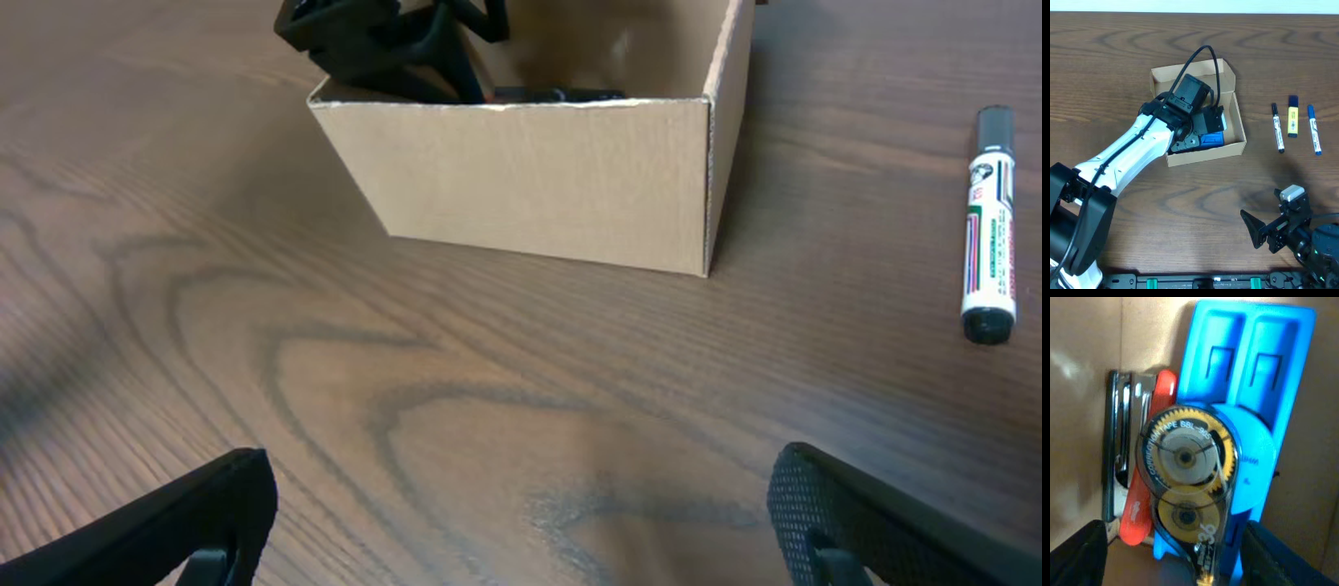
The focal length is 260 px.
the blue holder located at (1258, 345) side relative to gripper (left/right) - Right.
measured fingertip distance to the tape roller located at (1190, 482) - 0.026m.
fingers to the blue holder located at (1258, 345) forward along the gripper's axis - 0.052m.
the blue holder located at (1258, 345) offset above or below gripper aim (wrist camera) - Up by 0.060m.
